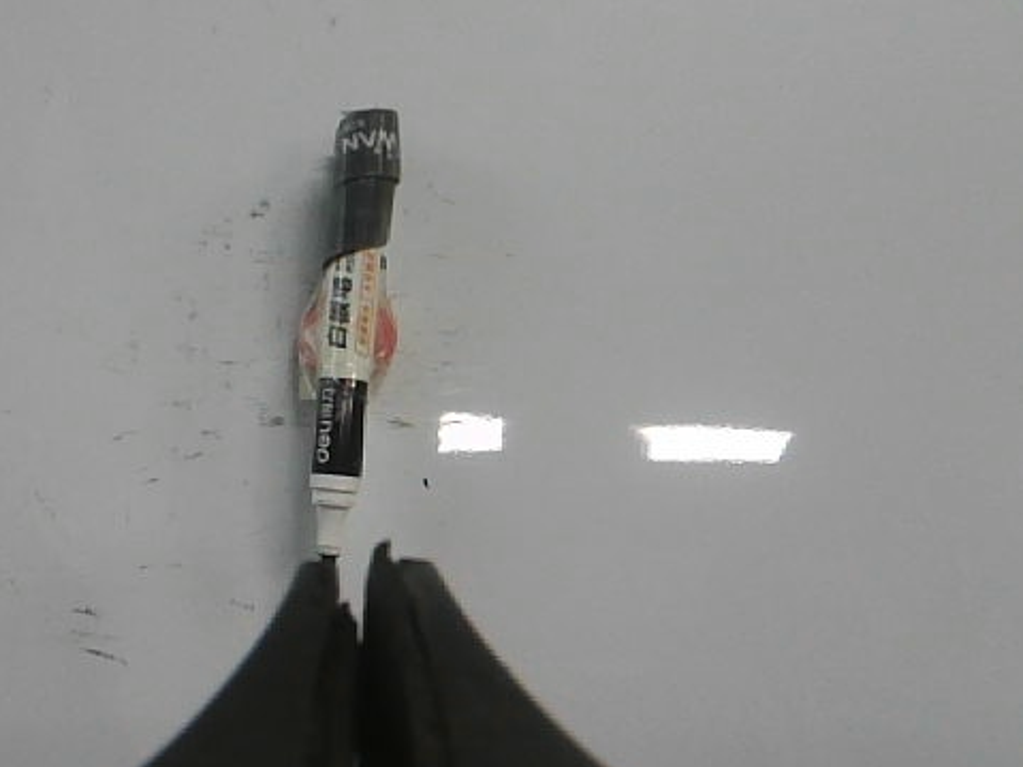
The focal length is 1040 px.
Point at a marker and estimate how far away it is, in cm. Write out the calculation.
Pixel: (366, 135)
Opposite edges: (319, 330), (374, 336)
Size in the image = sqrt((374 - 319)**2 + (336 - 330)**2) = 55 px
Real size ~ 1.6 cm
Depth = focal length * real size / size in the image = 1040 * 1.6 / 55 = 30.3 cm
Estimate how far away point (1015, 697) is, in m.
0.320
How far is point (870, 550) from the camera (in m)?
0.324
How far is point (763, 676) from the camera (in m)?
0.321
